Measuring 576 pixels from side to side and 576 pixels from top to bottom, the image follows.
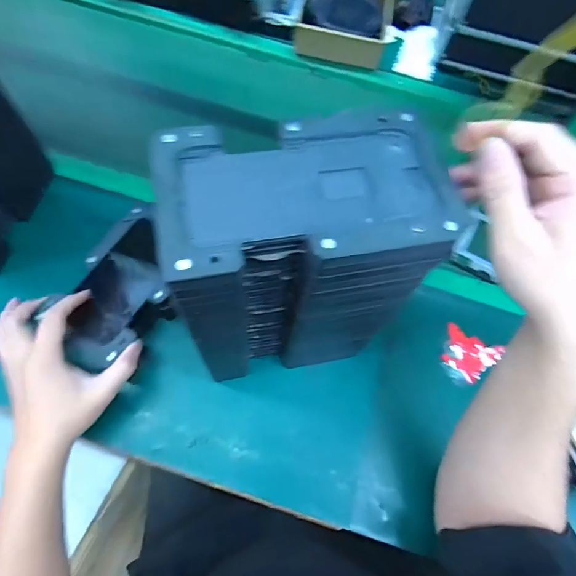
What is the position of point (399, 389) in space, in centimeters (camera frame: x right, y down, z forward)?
(13.8, 12.6, 46.2)

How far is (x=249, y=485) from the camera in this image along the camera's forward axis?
40.9cm

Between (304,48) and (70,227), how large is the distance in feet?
1.74

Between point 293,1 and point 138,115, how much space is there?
0.37 meters

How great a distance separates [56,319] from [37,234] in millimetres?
222

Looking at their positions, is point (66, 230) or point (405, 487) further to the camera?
point (66, 230)

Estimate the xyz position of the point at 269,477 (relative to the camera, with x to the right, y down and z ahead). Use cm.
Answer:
(-2.0, 21.0, 41.4)

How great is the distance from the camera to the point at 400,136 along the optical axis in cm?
26.1

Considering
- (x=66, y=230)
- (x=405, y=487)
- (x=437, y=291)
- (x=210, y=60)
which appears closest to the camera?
(x=405, y=487)

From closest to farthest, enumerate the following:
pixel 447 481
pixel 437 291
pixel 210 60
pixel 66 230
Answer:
1. pixel 447 481
2. pixel 437 291
3. pixel 66 230
4. pixel 210 60

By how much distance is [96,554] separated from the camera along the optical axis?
70.8 centimetres

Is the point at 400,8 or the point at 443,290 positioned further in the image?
the point at 400,8

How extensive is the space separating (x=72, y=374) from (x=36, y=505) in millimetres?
115

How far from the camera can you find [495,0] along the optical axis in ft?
1.84

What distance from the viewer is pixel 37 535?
331mm

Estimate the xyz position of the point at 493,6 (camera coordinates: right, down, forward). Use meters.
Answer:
(0.312, -0.426, 0.565)

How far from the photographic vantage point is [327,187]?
0.806ft

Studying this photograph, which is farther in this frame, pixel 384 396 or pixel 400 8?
pixel 400 8

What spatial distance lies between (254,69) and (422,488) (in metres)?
0.73

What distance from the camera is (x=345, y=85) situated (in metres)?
0.70

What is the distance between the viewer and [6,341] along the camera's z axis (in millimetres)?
372

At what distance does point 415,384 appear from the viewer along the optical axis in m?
0.46

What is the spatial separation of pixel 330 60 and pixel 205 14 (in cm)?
32.9
